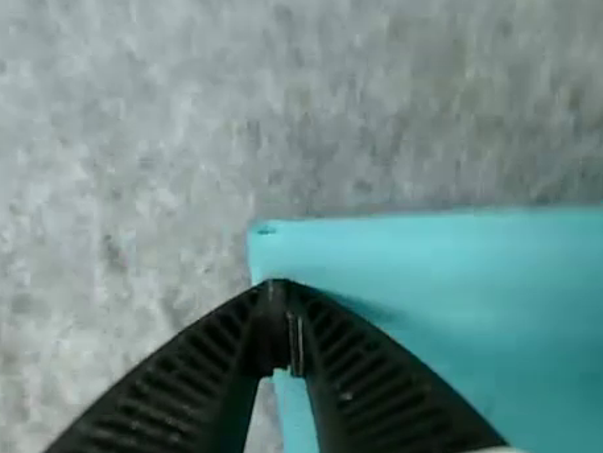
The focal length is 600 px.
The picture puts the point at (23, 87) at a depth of 11cm.
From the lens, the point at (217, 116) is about 11cm away.
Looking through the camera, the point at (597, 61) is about 11cm away.
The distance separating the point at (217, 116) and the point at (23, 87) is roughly 3cm.
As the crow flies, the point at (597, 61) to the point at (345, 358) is 7cm.
